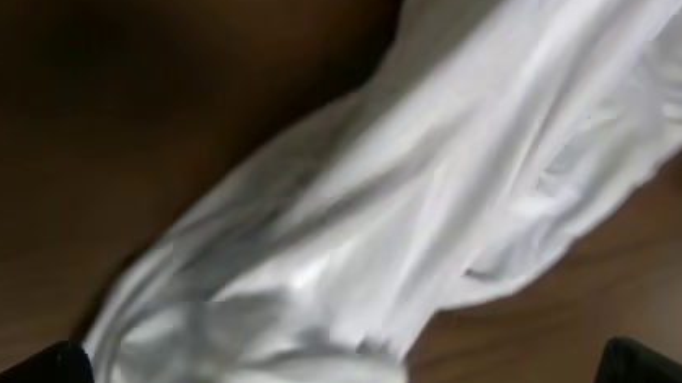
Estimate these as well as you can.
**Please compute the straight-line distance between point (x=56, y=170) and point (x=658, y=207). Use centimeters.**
Around 39.3cm, point to point.

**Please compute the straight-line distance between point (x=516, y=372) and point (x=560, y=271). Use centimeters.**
Around 7.2cm, point to point.

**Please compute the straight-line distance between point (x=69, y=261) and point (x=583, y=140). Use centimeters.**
Around 32.4cm, point to point.

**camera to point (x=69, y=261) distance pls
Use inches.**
9.6in, roughly.

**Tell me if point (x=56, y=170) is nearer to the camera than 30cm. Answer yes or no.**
yes

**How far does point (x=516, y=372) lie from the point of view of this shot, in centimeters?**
32.7cm or so.

